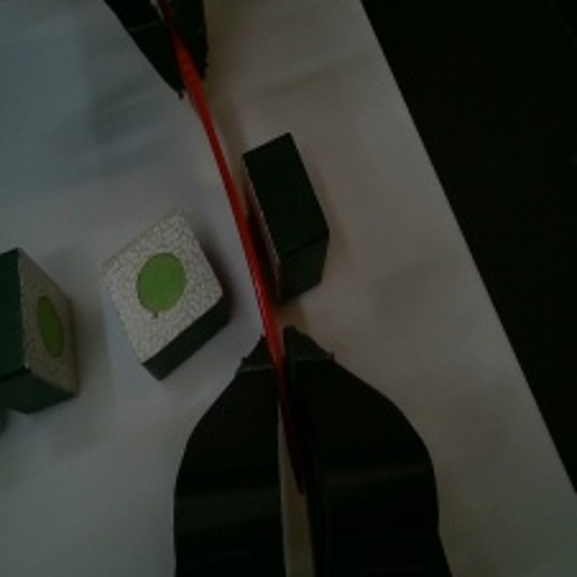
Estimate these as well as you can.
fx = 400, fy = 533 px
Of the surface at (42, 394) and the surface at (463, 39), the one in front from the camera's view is the surface at (42, 394).
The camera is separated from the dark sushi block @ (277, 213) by 0.13 m.
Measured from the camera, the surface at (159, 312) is 0.13 m away.
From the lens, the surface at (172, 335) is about 0.13 m away.
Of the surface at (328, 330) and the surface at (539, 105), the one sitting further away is the surface at (539, 105).
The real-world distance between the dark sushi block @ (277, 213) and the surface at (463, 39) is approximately 0.12 m.
